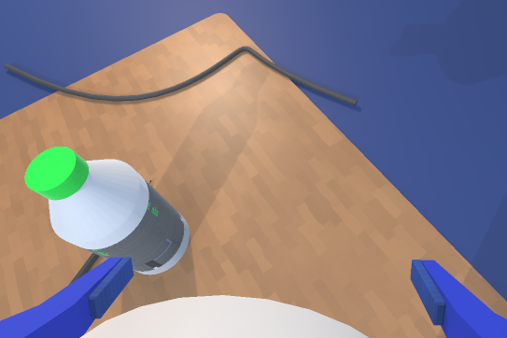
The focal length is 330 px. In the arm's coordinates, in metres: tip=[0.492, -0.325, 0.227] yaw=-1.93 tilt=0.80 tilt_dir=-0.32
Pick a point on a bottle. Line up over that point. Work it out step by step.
Bottle: at (108, 209)
Going straight down, the gripper lands at: (302, 320)
Offset right in the picture ~ -0.120 m
Offset up in the picture ~ 0.055 m
Picture right, in the arm's axes = (cos(yaw), sin(yaw)) = (cos(-1.93), sin(-1.93)) = (-0.352, -0.936)
Picture up, in the arm's axes = (-sin(yaw), cos(yaw)) = (0.936, -0.352)
Move = offset right * picture right + offset up * picture up = -0.120 * (-0.352, -0.936) + 0.055 * (0.936, -0.352) = (0.094, 0.093) m
Target = tip + move = (0.492, -0.325) + (0.094, 0.093) = (0.586, -0.232) m
Distance to move = sqrt(0.094**2 + 0.093**2) = 0.132 m
Already lined up (within 0.02 m)? 0.132 >= 0.02, so no
